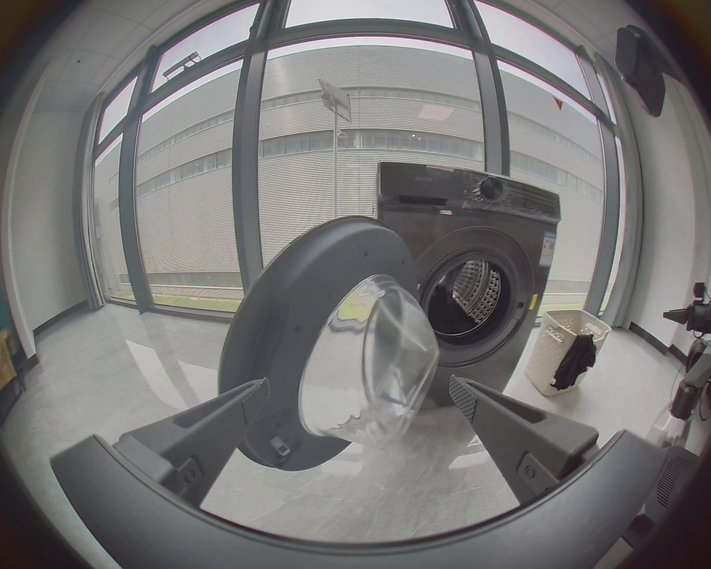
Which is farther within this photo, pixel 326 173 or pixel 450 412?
pixel 326 173

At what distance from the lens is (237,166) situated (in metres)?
0.876

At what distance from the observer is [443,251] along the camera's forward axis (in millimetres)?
474

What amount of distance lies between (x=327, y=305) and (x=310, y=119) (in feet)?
4.060

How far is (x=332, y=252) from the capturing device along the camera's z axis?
0.668 ft

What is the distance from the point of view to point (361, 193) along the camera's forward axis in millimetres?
1030

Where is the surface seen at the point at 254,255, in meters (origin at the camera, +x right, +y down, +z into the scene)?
(-0.619, -0.177, 1.103)

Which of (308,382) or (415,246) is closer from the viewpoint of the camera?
(308,382)

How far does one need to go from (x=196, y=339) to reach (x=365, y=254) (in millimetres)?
1473

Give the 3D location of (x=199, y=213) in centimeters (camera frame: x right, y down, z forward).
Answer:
(-109.2, -50.2, 108.1)

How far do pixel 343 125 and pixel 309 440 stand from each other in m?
1.330

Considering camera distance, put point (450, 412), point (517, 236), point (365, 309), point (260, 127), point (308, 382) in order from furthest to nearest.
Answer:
point (260, 127)
point (450, 412)
point (517, 236)
point (365, 309)
point (308, 382)

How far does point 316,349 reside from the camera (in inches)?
8.30

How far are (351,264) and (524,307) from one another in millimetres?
642

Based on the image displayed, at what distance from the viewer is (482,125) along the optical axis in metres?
0.827

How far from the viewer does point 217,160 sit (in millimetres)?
946

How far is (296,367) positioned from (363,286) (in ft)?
0.439

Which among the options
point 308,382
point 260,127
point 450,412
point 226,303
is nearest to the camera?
point 308,382

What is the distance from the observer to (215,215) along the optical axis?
1077 mm

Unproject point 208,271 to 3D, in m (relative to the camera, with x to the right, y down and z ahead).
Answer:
(-1.105, -0.095, 1.237)

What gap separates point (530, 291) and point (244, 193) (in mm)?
1395

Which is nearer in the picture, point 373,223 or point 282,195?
point 373,223

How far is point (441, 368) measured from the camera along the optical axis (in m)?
0.588
